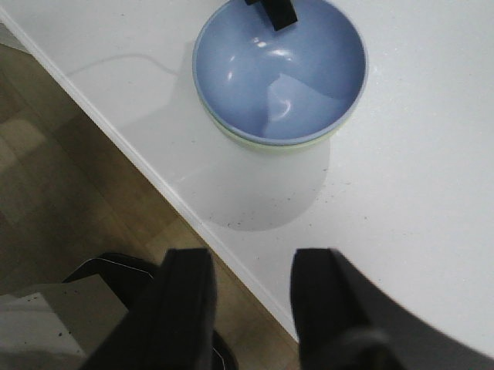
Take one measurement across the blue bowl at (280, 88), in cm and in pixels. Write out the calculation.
True size ≈ 13.1 cm
Edges: (193, 72), (365, 72)
Size in pixels = 365 - 193 = 172 px
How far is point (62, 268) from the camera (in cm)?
112.4
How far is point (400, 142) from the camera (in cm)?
34.0
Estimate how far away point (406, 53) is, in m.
0.373
